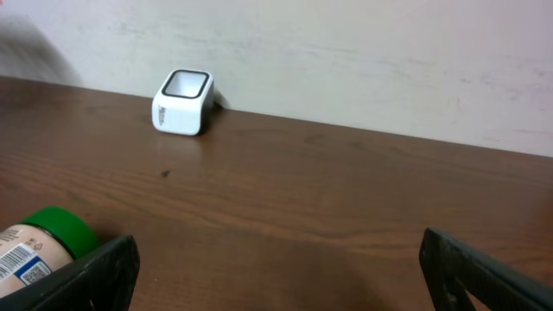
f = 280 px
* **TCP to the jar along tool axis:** 9.7 cm.
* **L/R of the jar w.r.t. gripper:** Left.
